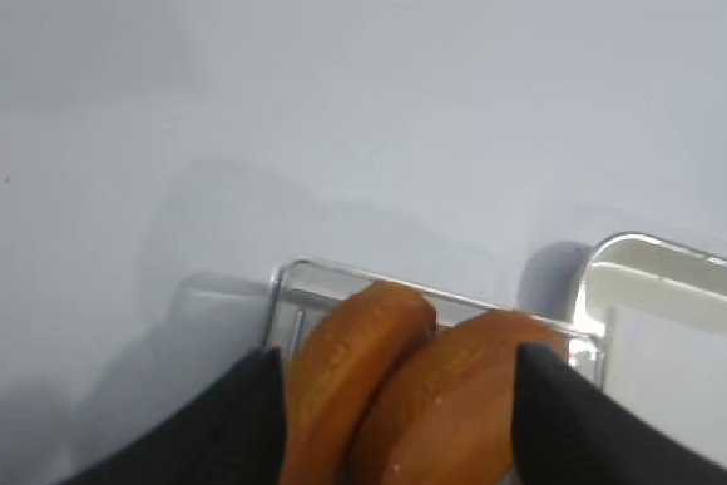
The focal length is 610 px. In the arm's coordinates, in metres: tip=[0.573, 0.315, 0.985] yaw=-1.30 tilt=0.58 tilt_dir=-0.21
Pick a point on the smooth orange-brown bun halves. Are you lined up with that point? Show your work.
Smooth orange-brown bun halves: pixel (404, 420)
Spot straight below the gripper: (335, 395)
Error right in the picture ~ 0.025 m
Error up in the picture ~ -0.010 m
Picture right, in the arm's axes = (cos(yaw), sin(yaw)) = (cos(-1.30), sin(-1.30)) = (0.267, -0.964)
Picture up, in the arm's axes = (-sin(yaw), cos(yaw)) = (0.964, 0.267)
Move = error right * picture right + error up * picture up = 0.025 * (0.267, -0.964) + (-0.010) * (0.964, 0.267) = (-0.003, -0.027) m
New position = tip + move = (0.573, 0.315) + (-0.003, -0.027) = (0.570, 0.288) m
Length of the move = sqrt((-0.003)**2 + (-0.027)**2) = 0.027 m
Lined up (within 0.02 m)? 0.027 >= 0.02, so no
